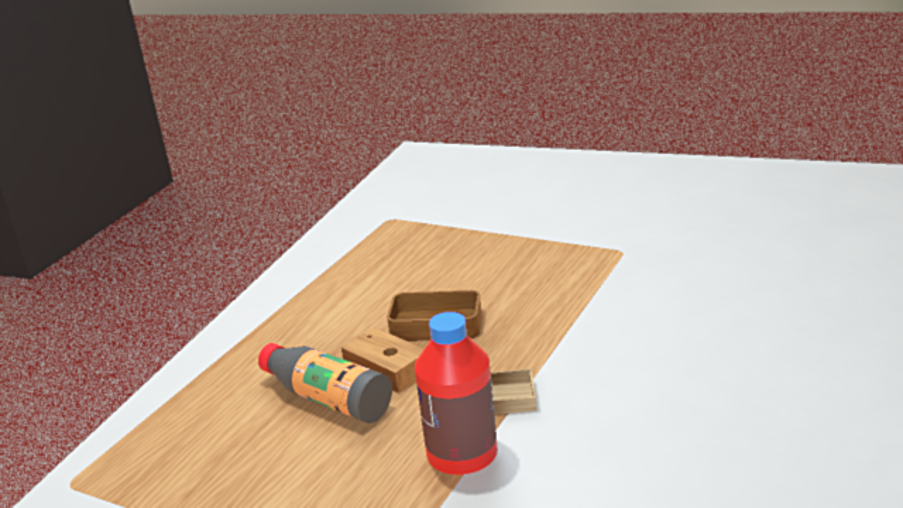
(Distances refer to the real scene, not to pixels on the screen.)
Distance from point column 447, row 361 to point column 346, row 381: 14.6 cm
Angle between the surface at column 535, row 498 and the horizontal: 0°
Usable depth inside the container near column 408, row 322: 2.3 cm
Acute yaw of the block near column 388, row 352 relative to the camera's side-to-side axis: 43°
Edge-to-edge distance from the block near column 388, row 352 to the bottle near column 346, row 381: 1.8 cm
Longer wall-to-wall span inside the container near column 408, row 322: 9.2 cm
